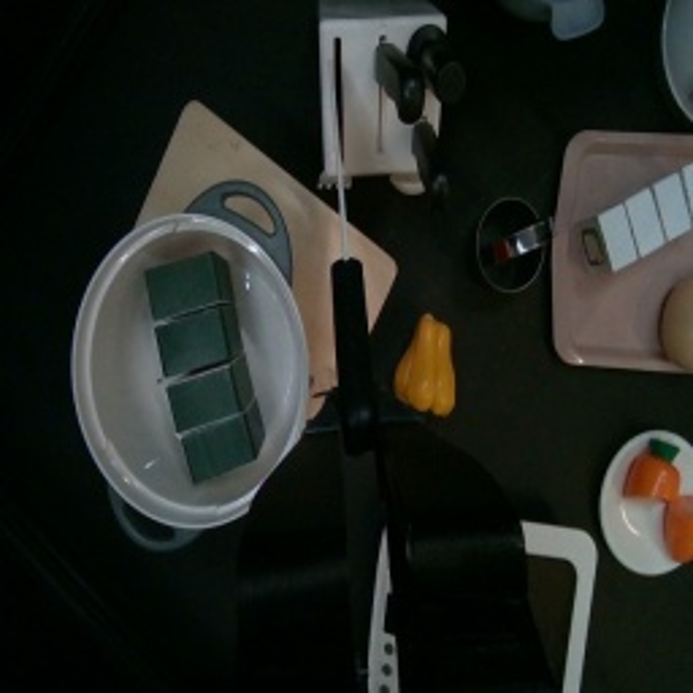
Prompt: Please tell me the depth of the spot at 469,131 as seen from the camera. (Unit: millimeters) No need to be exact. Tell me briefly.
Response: The scene depth at the spot at 469,131 is 356 millimeters.

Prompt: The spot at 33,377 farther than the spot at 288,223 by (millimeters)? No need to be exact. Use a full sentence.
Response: The depth of the spot at 33,377 minus the depth of the spot at 288,223 comes out to 117 millimeters.

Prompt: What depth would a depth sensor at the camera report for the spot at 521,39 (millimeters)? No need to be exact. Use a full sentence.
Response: From the viewpoint of this photo, the spot at 521,39 is 350 millimeters away.

